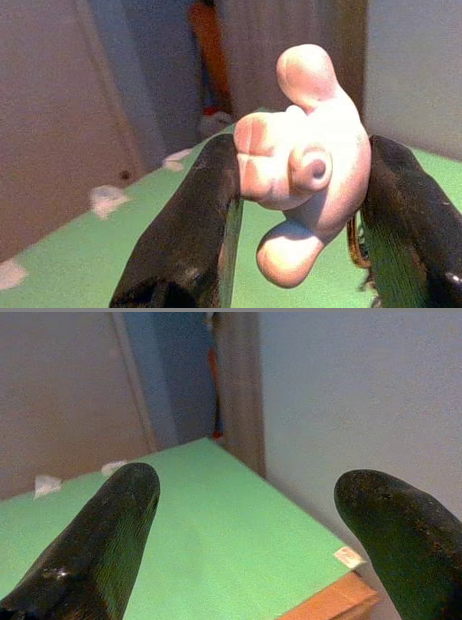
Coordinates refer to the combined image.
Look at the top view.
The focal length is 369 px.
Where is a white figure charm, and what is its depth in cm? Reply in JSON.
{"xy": [301, 160], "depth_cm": 8.1}
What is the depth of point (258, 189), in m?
0.085
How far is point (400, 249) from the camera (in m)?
0.068
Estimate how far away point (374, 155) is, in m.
0.089
